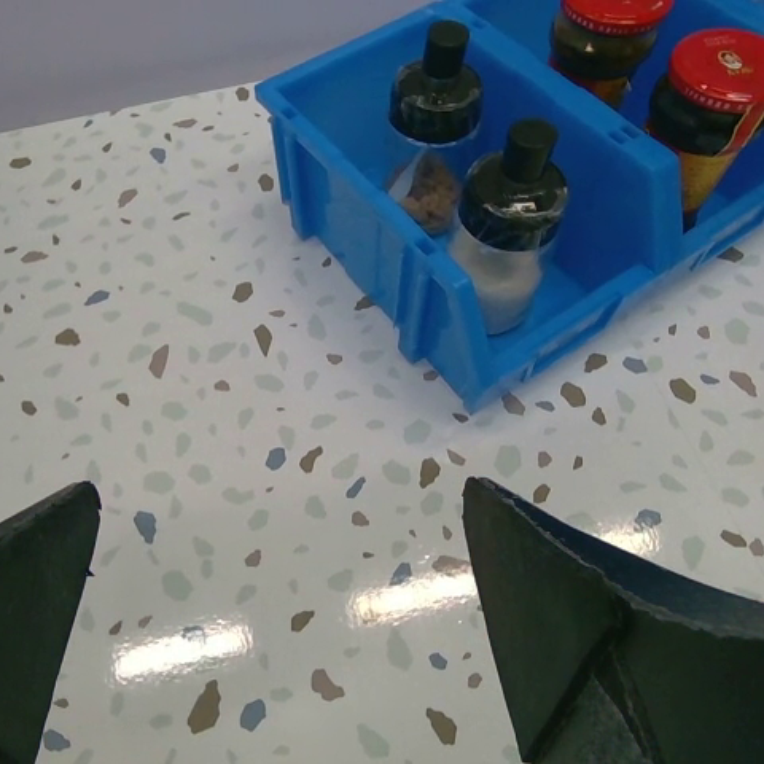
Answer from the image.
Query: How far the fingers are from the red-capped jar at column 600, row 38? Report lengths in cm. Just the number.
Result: 38.2
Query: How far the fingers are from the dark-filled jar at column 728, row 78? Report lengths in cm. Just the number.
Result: 36.0
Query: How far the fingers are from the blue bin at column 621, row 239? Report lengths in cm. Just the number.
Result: 33.1
